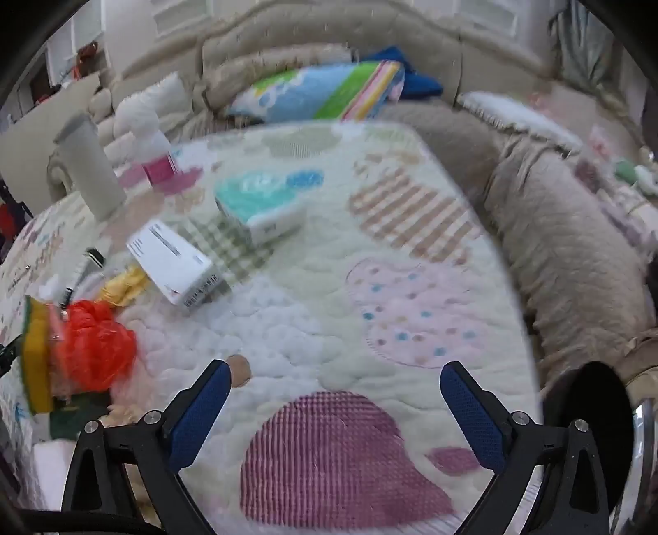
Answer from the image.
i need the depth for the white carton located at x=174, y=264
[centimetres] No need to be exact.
Roughly 16 cm.

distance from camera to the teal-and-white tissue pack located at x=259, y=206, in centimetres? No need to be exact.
Roughly 18 cm.

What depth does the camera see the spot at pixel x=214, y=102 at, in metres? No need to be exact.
Roughly 0.63 m.

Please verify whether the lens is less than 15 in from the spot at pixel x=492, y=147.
Nope.

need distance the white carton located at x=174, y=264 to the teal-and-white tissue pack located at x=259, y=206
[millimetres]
Roughly 79 mm.

